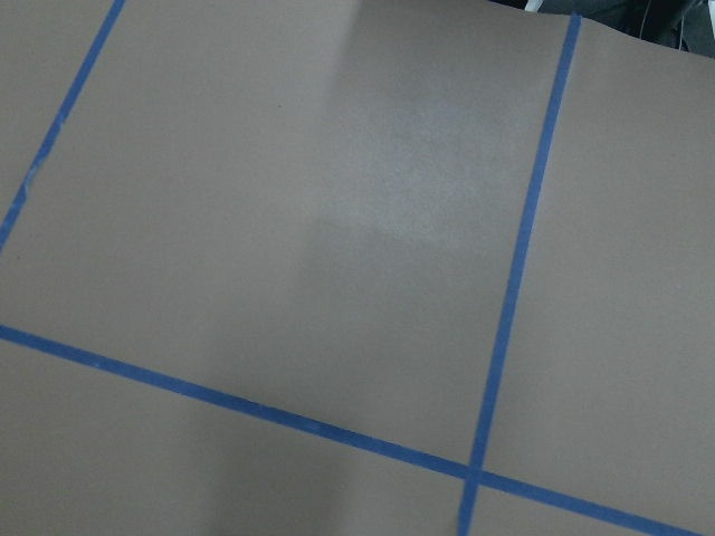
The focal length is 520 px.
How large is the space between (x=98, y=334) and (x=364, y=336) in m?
0.20

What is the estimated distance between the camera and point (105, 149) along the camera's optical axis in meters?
0.43

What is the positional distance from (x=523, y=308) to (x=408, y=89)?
0.690ft

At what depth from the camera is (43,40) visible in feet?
1.50

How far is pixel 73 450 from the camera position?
0.37m

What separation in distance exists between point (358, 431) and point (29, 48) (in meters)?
0.43

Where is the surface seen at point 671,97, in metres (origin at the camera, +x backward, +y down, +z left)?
(-0.450, -0.147, -0.273)

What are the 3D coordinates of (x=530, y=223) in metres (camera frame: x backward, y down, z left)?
(-0.419, -0.035, -0.139)

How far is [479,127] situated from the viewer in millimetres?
440

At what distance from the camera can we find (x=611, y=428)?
38.1 centimetres

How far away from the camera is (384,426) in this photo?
37.9cm

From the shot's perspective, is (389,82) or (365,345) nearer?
(365,345)

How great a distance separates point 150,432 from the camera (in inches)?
14.78

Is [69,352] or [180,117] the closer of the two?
[69,352]

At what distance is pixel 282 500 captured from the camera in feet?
1.20

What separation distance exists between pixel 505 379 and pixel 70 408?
32.2 centimetres

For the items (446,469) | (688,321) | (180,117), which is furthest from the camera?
(180,117)

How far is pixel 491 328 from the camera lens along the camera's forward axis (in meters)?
0.40

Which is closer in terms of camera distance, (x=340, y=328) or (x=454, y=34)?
(x=340, y=328)

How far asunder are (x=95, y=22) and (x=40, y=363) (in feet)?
0.99

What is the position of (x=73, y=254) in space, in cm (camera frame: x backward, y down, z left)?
(-40.8, -1.0, 22.6)

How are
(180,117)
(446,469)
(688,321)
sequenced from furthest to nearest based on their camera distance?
(180,117), (688,321), (446,469)

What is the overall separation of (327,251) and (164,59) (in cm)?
22.8
